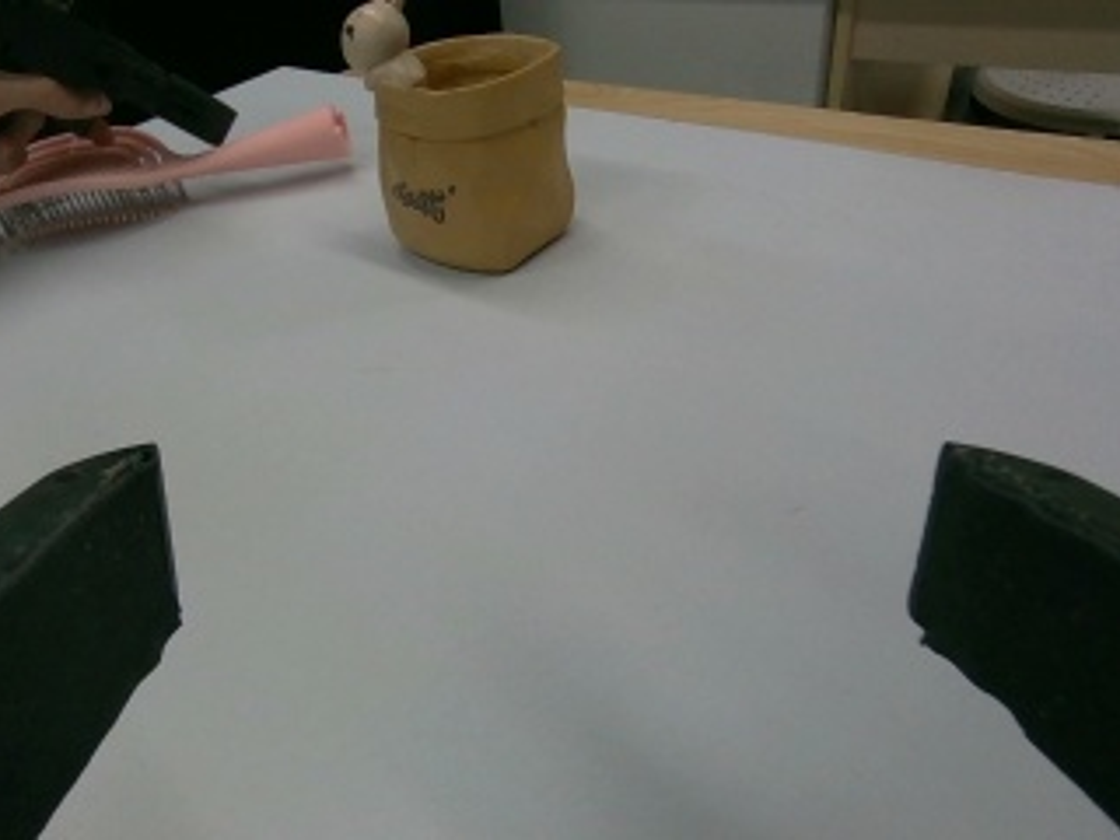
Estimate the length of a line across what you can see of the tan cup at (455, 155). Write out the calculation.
Actual span ≈ 7.6 cm
Edge pixels: (379, 161), (564, 148)
Apparent span = √((564 − 379)² + (161 − 148)²) = 185 px
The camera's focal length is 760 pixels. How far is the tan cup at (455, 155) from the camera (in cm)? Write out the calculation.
Depth = focal length × actual span ÷ apparent span = 760 × 7.6 ÷ 185 = 31.2 cm
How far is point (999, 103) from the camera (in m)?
1.527
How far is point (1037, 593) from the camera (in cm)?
7.8
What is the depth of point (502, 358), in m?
0.272
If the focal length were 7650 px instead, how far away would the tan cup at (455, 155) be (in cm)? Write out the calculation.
Depth = focal length × actual span ÷ apparent span = 7650 × 7.6 ÷ 185 = 314.3 cm
